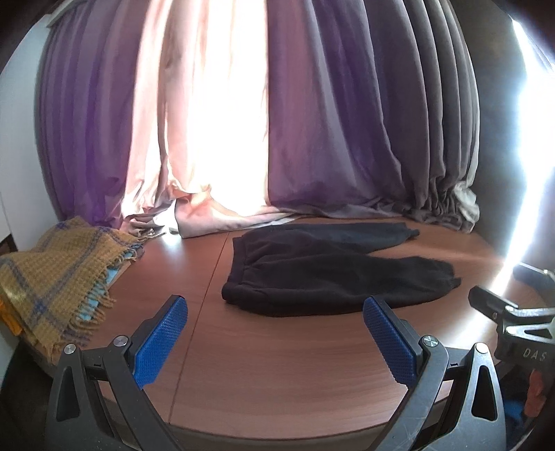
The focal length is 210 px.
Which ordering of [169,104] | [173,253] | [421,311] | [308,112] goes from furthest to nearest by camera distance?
[173,253] → [308,112] → [169,104] → [421,311]

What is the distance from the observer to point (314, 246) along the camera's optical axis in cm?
50.7

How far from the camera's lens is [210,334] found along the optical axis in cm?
33.1

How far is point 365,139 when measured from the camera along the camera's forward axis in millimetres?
593

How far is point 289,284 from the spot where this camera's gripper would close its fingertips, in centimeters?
28.1

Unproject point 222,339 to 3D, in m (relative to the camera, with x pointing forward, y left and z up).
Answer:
(0.322, 0.087, -0.174)

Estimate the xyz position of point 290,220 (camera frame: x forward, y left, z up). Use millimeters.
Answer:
(704, -52, 49)

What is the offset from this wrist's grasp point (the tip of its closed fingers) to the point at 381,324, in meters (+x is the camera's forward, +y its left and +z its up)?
(-0.042, -0.052, -0.009)

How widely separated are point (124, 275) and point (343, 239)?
1.997 feet

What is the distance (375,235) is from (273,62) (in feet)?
1.934

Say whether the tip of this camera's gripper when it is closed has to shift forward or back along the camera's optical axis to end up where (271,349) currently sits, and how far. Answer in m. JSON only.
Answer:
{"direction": "forward", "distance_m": 0.173}

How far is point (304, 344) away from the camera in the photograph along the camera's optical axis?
30.9cm

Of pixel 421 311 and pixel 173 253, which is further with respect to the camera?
pixel 173 253

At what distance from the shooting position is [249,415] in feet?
0.676

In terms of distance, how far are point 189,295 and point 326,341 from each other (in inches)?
11.38

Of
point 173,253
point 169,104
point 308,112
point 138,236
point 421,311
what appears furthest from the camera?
point 138,236

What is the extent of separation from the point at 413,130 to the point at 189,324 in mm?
764

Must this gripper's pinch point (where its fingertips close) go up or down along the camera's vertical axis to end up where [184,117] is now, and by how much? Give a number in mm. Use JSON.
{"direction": "up", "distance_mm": 337}

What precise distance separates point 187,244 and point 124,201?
0.327 m

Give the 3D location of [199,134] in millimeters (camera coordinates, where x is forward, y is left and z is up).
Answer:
(526, 210, 281)

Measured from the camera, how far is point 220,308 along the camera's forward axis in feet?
1.265

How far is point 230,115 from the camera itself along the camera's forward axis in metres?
0.540

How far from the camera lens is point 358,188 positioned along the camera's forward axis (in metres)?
0.676

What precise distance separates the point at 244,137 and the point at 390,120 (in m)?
0.459

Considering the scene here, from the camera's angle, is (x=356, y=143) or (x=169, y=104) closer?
(x=169, y=104)

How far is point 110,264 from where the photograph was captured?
45.7 cm

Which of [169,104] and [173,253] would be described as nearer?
[169,104]
